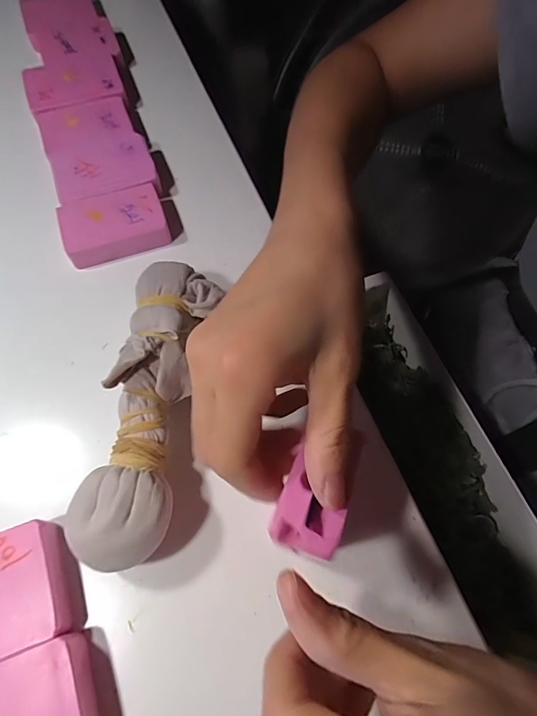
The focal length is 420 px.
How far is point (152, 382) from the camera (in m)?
0.21
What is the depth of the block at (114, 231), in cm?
30.5
